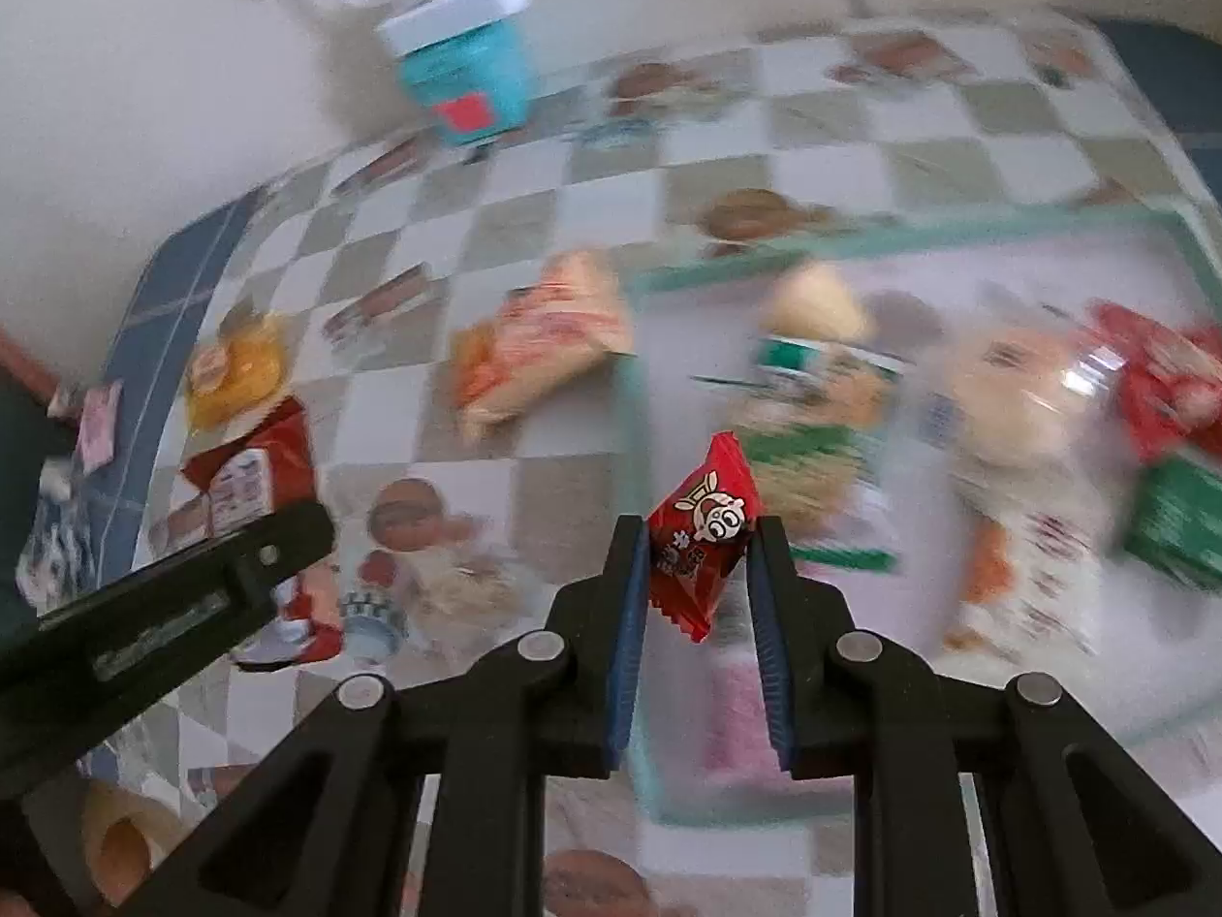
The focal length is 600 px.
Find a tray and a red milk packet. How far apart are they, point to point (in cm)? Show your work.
Tray: at (1135, 683), depth: about 16.4 cm
Red milk packet: at (699, 530), depth: about 11.4 cm
Offset across the image: about 19.7 cm
Depth offset = 16.4 - 11.4 = 5.0 cm
Total distance = sqrt(offset across the image^2 + depth offset^2) = sqrt(19.7^2 + 5.0^2) = 20.3 cm
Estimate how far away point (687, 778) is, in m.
0.191
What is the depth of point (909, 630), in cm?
20.2
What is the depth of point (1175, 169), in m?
0.272
